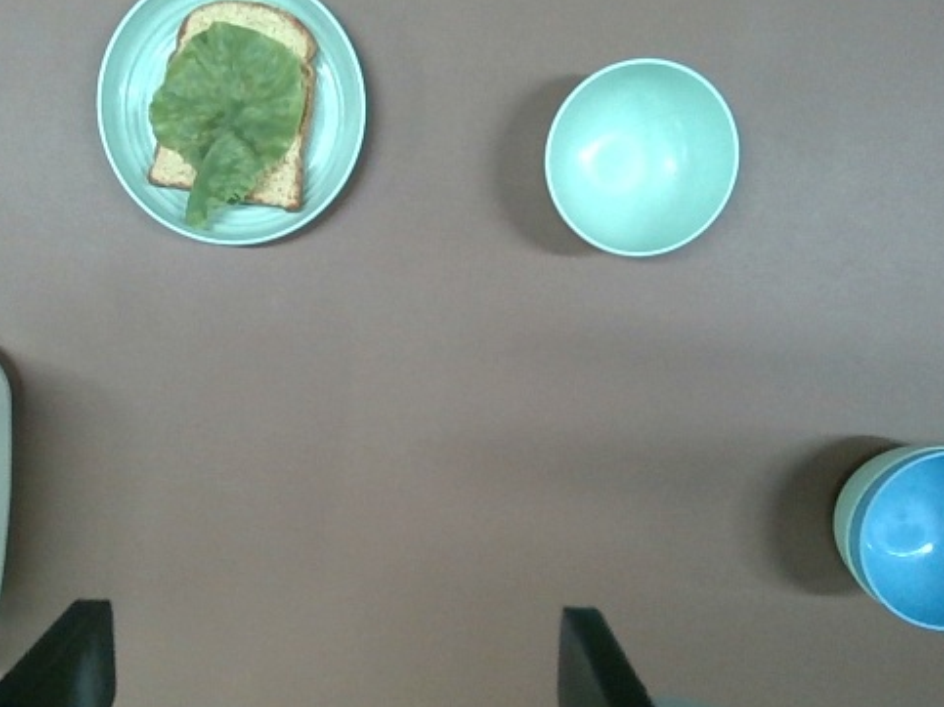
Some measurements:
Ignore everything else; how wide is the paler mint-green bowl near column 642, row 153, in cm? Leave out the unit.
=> 13.2
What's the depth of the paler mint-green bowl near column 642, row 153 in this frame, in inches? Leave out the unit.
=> 22.4
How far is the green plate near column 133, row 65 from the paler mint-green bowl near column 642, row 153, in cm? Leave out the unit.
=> 38.8
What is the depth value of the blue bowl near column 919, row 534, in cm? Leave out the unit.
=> 59.7
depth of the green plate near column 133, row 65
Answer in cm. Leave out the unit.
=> 56.6
